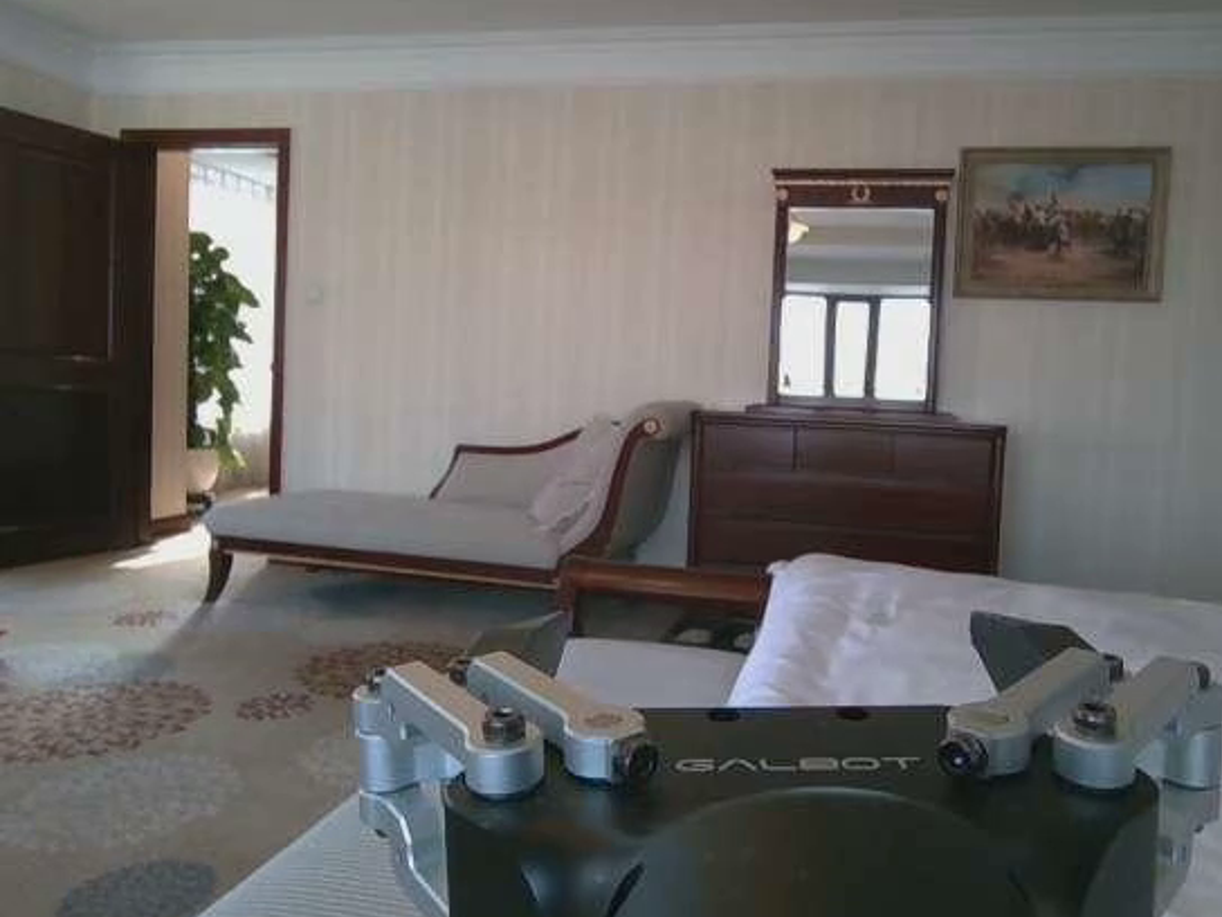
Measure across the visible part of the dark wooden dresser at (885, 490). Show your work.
Real size ≈ 113.5 cm
Endpoints: (693, 487), (1000, 493)
Size in pixels = √((1000 − 693)² + (493 − 487)²) = 307 px
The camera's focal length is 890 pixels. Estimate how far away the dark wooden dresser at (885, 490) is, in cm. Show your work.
Distance = focal length × real size / size in pixels = 890 × 113.5 / 307 = 329.0 cm
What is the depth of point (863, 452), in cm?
328.3
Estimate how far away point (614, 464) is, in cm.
317.6
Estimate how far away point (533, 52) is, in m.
3.909
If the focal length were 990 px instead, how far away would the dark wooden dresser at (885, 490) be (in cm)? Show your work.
Distance = focal length × real size / size in pixels = 990 × 113.5 / 307 = 366.0 cm
